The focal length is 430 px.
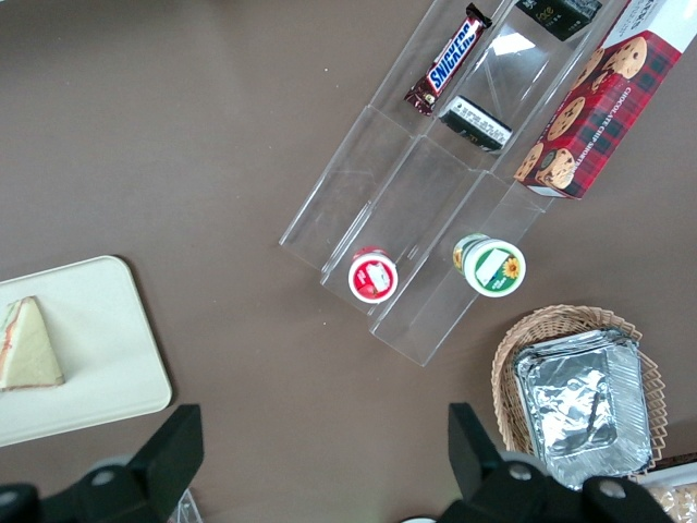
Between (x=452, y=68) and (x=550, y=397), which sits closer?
(x=452, y=68)

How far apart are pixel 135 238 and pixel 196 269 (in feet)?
0.307

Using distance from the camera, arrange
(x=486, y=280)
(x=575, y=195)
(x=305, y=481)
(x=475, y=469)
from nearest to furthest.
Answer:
(x=475, y=469), (x=486, y=280), (x=575, y=195), (x=305, y=481)

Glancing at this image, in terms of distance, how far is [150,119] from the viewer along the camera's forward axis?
1.900ft

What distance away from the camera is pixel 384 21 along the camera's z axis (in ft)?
1.820

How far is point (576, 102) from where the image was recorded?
48.1cm

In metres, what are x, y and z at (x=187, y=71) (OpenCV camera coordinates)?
(-0.219, -0.245, 0.569)

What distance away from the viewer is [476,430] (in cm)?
12.0

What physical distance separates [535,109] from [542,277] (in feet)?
0.746

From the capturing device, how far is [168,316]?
630 millimetres

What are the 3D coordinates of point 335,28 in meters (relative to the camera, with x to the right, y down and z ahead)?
(-0.025, -0.294, 0.556)

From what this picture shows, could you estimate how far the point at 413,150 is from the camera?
0.582m

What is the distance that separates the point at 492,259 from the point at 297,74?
358 millimetres

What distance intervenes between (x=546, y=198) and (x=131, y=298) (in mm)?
582

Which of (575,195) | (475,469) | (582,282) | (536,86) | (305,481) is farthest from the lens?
(305,481)

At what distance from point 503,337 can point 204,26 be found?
584 mm

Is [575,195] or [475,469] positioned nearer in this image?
[475,469]

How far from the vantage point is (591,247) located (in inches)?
23.63

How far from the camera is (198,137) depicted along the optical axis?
0.583 meters

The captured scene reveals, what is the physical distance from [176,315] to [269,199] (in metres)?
0.218

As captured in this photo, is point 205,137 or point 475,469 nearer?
point 475,469

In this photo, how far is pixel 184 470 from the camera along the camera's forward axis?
0.129m

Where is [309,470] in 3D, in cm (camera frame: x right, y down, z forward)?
(-6.9, 32.4, 66.4)
